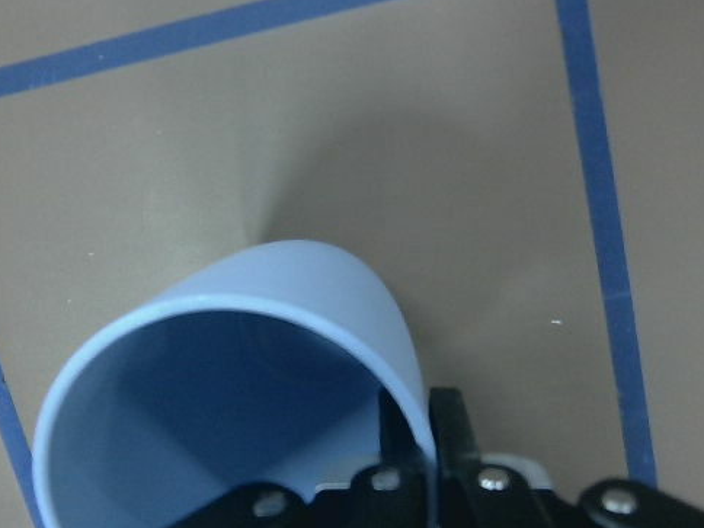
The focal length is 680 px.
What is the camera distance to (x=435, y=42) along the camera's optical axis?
221 mm

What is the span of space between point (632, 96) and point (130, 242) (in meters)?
0.180

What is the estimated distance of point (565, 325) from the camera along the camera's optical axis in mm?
237

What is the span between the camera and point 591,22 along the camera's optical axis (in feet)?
0.698

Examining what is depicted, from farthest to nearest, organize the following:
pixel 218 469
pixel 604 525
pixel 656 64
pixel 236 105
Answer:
pixel 236 105 → pixel 656 64 → pixel 218 469 → pixel 604 525

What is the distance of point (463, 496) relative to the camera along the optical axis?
0.112 metres

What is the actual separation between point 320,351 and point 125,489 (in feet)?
0.318

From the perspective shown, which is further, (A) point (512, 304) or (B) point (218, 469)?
(A) point (512, 304)

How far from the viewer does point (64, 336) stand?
0.263m

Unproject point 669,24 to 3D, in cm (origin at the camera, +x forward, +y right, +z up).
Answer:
(21.0, 10.0, 7.5)

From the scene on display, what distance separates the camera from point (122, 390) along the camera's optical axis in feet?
0.564

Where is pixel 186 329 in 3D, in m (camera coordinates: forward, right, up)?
(0.208, -0.050, -0.020)

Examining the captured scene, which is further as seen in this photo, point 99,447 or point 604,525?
point 99,447

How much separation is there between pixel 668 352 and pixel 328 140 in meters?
0.140

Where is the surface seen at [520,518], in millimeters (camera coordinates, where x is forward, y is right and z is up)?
(101, 25, -38)

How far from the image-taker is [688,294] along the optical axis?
22.9 cm

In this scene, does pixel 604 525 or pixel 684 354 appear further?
pixel 684 354

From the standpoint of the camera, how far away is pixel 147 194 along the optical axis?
0.805 feet

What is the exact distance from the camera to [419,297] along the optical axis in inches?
9.50

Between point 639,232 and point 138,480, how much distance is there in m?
0.172

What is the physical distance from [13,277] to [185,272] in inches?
2.64

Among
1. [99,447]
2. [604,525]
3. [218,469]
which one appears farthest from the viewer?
[218,469]

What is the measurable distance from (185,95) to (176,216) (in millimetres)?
42
